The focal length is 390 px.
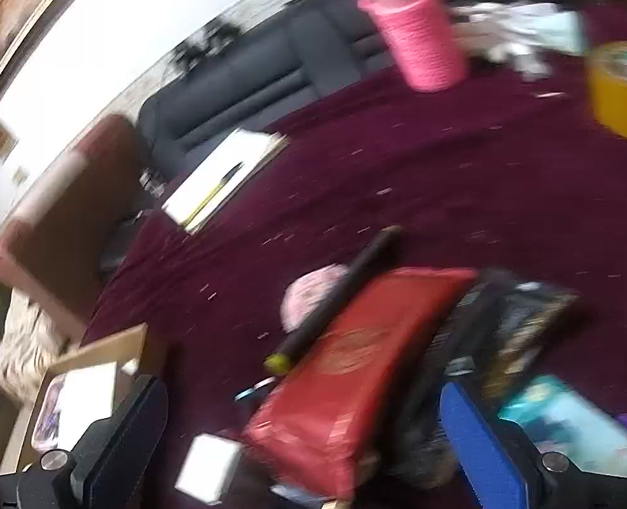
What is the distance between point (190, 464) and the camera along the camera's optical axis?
18.8cm

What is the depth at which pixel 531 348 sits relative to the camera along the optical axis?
190 millimetres

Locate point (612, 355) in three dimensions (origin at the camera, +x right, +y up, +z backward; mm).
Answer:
(168, -54, -166)

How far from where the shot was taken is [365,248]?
33.2 cm

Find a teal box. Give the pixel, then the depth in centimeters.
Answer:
(573, 429), 13.3 centimeters

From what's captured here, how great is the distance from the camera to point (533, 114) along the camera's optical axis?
0.330 meters

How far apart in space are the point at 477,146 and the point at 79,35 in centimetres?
198.0

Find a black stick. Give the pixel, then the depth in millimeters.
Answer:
(341, 292), 271 millimeters

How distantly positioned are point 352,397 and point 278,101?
1.388 m

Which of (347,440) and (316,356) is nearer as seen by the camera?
(347,440)

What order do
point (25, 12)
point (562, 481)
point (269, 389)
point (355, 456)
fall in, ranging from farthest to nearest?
point (25, 12), point (269, 389), point (355, 456), point (562, 481)

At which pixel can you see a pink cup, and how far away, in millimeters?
(414, 28), 398 millimeters

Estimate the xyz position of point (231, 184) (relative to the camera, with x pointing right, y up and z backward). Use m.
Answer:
(-0.120, 0.104, -0.562)

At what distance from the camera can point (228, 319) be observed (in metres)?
0.365

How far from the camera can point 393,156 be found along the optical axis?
40.4cm

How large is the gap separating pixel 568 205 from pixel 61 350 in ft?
6.071

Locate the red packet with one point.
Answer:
[360,375]

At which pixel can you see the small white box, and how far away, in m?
[208,467], 0.181 m

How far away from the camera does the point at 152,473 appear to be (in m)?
0.276

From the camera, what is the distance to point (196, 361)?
1.137ft

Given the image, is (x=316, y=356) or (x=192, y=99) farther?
(x=192, y=99)

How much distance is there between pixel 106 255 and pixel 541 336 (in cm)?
155.1
